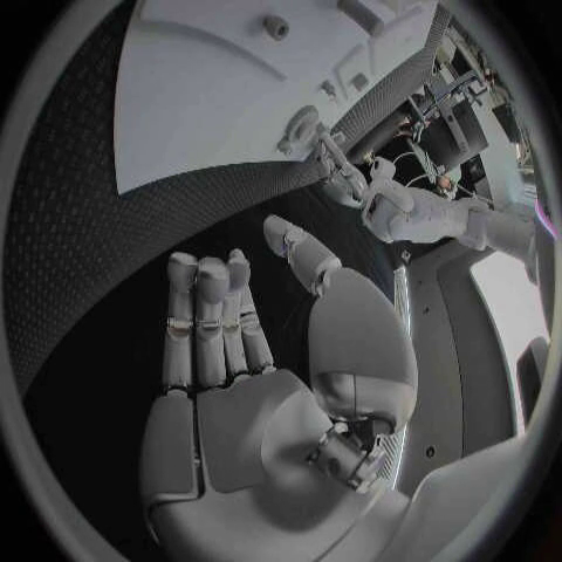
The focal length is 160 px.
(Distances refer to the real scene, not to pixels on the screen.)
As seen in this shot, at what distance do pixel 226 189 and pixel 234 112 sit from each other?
0.410 feet

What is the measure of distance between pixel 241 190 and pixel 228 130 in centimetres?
14.8

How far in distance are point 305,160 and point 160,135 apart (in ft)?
1.241

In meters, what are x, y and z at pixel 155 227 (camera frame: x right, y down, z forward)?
(-0.159, -0.055, 0.165)

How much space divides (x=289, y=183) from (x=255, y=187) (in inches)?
7.14

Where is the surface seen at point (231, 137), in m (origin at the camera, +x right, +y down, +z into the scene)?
(-0.052, -0.129, 0.146)

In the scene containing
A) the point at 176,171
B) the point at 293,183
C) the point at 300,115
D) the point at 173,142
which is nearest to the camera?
the point at 173,142

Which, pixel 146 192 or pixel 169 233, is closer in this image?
pixel 146 192

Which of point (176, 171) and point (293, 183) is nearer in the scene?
point (176, 171)

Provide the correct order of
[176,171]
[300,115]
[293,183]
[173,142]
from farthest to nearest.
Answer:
[293,183], [300,115], [176,171], [173,142]

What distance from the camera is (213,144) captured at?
0.137m

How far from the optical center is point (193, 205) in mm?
202

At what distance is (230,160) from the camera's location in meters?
0.183

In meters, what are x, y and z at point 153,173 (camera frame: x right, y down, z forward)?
(-0.114, -0.079, 0.108)

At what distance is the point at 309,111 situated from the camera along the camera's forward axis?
17.5cm

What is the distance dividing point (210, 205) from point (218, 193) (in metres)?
0.023

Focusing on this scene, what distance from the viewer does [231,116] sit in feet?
0.394

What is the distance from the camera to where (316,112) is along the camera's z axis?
18.4 centimetres

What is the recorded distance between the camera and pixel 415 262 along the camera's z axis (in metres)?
3.073

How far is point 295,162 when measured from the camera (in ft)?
1.138

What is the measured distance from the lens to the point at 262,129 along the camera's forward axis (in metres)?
0.169

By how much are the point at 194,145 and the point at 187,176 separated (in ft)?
0.122
